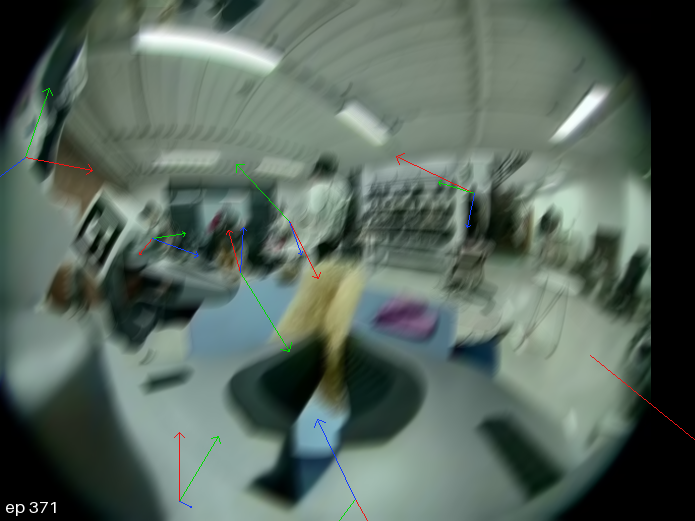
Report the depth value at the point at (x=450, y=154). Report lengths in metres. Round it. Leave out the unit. 2.5
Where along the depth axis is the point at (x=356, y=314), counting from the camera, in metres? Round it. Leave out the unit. 0.4
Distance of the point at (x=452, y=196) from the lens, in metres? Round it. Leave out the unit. 2.4
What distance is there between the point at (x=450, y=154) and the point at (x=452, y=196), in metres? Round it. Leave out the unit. 1.1
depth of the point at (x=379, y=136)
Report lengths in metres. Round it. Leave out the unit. 2.1
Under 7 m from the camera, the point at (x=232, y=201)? yes
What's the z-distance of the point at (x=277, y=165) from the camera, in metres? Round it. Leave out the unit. 3.3
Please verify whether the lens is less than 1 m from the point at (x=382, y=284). no
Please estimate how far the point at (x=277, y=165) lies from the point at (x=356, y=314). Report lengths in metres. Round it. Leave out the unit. 4.0
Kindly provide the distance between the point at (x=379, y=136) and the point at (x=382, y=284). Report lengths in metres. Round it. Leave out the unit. 2.5
